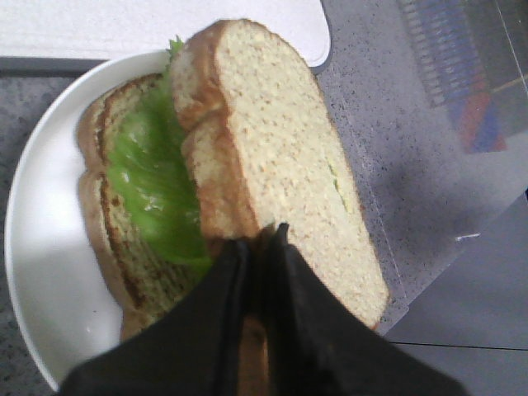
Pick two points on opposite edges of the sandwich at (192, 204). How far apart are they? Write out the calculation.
True size ≈ 11.7 cm
Edge pixels: (89, 236), (346, 159)
Size in the image = √((346 - 89)² + (236 - 159)²) = 268 px
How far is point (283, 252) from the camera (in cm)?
11.0
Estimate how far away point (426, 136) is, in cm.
43.2
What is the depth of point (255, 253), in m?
0.12
